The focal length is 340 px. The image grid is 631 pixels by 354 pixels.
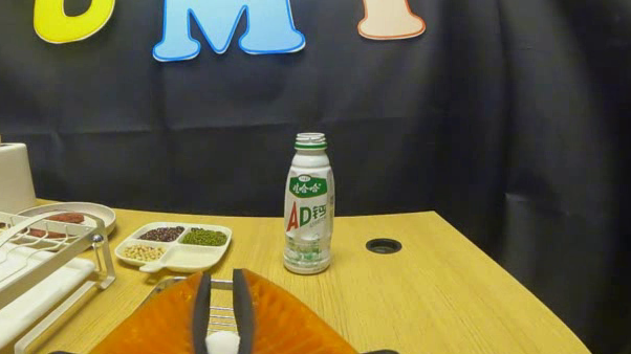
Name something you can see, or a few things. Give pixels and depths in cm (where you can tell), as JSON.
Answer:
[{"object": "spoon", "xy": [222, 346]}, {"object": "tall drink bottle", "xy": [308, 204], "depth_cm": 40.0}, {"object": "small dish", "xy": [70, 217]}, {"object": "wooden table", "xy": [448, 314], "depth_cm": 32.2}, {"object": "divided snack tray", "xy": [180, 244], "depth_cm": 45.9}]

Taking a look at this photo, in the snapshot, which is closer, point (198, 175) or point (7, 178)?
point (7, 178)

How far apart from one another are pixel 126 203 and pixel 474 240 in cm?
86.4

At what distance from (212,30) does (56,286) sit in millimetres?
652

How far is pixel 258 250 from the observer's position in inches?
19.72

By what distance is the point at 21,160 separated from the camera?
0.502m

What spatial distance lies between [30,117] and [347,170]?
802 mm

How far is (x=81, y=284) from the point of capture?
32.5 centimetres

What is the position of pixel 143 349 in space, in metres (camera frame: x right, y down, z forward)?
(-0.044, 0.059, 0.078)

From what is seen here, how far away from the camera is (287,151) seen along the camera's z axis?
29.00 inches

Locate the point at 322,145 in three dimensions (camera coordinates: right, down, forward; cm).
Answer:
(0.9, -4.2, 39.8)

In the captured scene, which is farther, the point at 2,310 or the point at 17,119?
the point at 17,119

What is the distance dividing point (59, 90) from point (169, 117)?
1.025ft

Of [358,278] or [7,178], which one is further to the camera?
[7,178]

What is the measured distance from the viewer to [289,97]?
71.7 centimetres

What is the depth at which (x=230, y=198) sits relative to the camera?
2.437 feet

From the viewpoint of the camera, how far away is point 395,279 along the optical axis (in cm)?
41.3

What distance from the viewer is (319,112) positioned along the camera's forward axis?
2.387 feet
